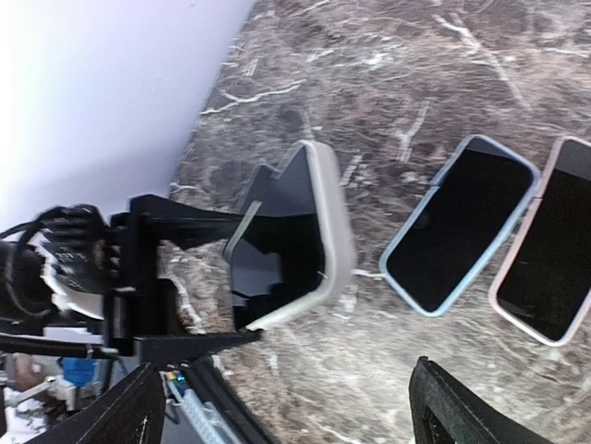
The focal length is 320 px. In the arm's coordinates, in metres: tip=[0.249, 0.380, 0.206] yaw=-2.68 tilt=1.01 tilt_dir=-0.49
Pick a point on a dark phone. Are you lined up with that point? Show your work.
Dark phone: at (545, 289)
Where the gripper would land if lowered straight down: (447, 338)
Gap right in the picture ≈ 0.085 m
Gap up in the picture ≈ 0.028 m
Picture right, in the arm's axes = (cos(yaw), sin(yaw)) = (cos(-2.68), sin(-2.68)) = (-0.895, -0.445)
Picture up, in the arm's axes = (-sin(yaw), cos(yaw)) = (0.445, -0.895)
Move = gap right × picture right + gap up × picture up = 0.085 × (-0.895, -0.445) + 0.028 × (0.445, -0.895) = (-0.064, -0.063) m
New position = tip + move = (0.249, 0.380) + (-0.064, -0.063) = (0.185, 0.317) m
Distance to move = √((-0.064)² + (-0.063)²) = 0.090 m
Lined up (within 0.02 m)? 0.090 ≥ 0.02, so no
